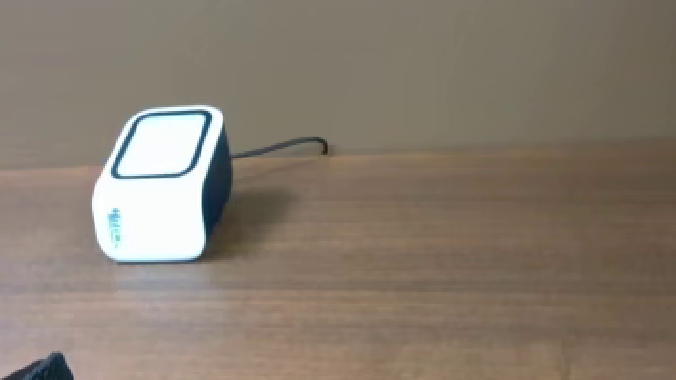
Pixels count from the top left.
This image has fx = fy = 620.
<question>How long would a straight line from the scanner seen at (165,182) to the point at (147,279) be? Answer in cm.</question>
<answer>~7 cm</answer>
<question>distance camera the scanner seen at (165,182)
Answer in cm.</question>
<answer>~48 cm</answer>
<question>Who's farther from the camera here, the point at (88,33) or the point at (361,359)?</question>
<answer>the point at (88,33)</answer>
<question>Do you think the point at (147,279) or the point at (554,83) is closer to the camera?</question>
<answer>the point at (147,279)</answer>
<question>dist the point at (88,33) to the point at (46,147)? Answer in cm.</question>
<answer>~15 cm</answer>
<question>please estimate depth for the point at (46,147)
Answer in cm.</question>
<answer>~70 cm</answer>
